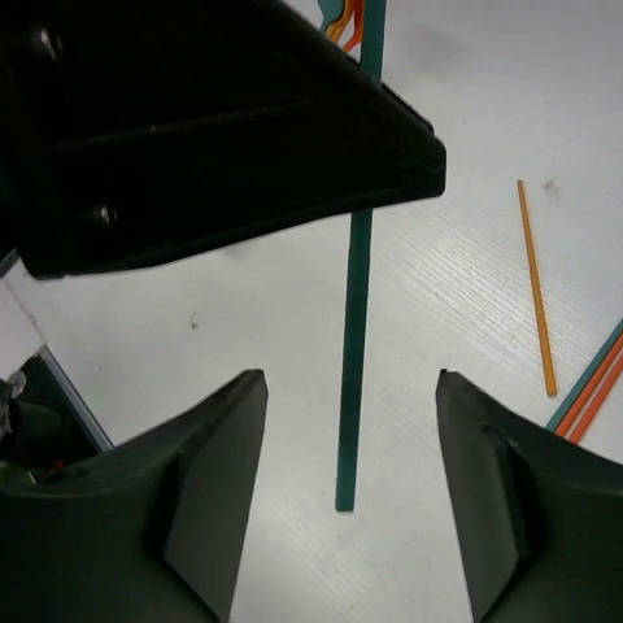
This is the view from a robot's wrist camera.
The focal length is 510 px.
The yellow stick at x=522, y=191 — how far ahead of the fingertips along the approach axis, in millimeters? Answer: 283 mm.
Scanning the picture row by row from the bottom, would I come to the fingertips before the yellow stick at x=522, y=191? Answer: Yes.
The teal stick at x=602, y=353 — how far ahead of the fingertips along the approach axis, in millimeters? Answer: 139 mm.
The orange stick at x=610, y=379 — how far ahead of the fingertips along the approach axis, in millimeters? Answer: 120 mm.
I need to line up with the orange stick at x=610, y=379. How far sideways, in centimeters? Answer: 18.6 cm right.
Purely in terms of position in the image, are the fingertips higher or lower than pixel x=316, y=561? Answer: Higher.
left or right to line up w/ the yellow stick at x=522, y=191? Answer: Right.
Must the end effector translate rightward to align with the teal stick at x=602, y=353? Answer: Yes.
